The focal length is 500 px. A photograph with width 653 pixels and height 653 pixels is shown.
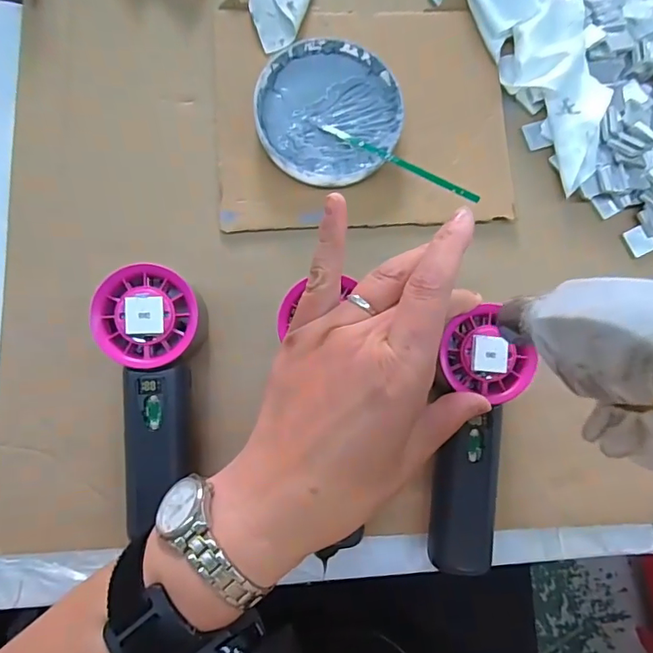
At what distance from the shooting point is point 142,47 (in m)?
0.347

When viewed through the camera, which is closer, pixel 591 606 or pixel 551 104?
pixel 551 104

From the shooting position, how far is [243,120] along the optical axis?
350mm

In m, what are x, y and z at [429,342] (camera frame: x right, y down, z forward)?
(0.045, 0.007, 0.217)

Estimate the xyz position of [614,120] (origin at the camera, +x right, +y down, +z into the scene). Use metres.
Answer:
(0.210, -0.150, 0.361)

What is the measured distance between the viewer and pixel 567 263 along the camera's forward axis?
35.0 cm

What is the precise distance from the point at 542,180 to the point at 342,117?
15.1 centimetres

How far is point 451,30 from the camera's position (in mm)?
371

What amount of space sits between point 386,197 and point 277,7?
0.520ft

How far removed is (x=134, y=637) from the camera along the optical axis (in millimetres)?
209

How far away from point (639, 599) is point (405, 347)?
1.156 m

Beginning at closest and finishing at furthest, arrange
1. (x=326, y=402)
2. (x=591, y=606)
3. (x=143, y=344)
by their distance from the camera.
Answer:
(x=326, y=402) < (x=143, y=344) < (x=591, y=606)

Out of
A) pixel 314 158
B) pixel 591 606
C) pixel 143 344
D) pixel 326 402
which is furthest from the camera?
pixel 591 606

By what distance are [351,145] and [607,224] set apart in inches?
7.65

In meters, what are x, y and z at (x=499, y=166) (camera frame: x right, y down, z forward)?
(0.124, -0.115, 0.357)

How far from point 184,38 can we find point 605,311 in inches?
13.30

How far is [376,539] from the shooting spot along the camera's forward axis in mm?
316

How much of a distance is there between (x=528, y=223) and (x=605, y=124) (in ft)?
0.305

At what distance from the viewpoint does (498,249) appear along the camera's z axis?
0.348 m

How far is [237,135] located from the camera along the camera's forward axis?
0.348 metres

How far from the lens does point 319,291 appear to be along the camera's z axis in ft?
0.797

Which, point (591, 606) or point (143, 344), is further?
point (591, 606)

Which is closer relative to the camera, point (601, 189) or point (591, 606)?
point (601, 189)
